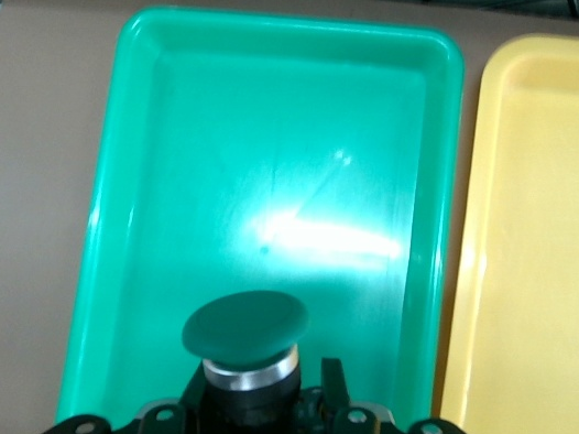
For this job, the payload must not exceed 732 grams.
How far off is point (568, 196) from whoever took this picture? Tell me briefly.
Close to 30.0cm.

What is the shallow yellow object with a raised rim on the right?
A yellow tray

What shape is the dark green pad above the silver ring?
Round, like a disc

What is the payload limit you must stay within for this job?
The payload limit is 732 grams.

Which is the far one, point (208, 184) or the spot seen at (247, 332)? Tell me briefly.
I'd go with point (208, 184).

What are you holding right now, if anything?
Nothing

